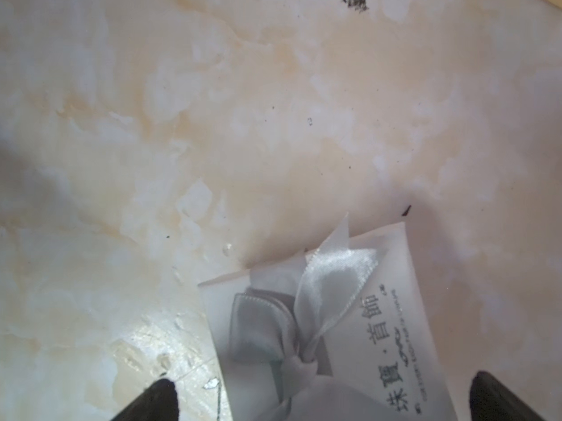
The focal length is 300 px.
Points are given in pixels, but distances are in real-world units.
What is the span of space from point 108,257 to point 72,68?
3.55 inches

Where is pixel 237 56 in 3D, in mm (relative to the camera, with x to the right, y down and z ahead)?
(-20, -70, 155)

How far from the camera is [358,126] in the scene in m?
0.142

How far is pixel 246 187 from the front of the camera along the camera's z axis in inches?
5.80

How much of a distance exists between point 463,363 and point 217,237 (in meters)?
0.125

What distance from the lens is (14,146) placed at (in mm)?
168

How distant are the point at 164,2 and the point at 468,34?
5.97 inches

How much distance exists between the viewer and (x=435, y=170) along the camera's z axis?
0.438 ft

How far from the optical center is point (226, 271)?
5.69 inches

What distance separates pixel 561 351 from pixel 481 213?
2.65 inches

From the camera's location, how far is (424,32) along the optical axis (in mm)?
141

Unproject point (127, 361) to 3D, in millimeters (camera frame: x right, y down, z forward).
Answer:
(-69, 66, 148)

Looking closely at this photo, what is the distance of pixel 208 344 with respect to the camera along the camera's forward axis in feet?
0.467

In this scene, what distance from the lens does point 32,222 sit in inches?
6.39

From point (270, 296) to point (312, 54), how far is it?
4.37 inches

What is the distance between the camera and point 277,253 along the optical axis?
0.142 meters

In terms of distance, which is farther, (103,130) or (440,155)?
(103,130)

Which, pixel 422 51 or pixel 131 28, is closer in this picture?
pixel 422 51

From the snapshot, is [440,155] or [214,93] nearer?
[440,155]

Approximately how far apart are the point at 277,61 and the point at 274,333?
119 millimetres

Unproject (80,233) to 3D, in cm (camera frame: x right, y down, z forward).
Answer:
(-9.3, 1.1, 15.8)
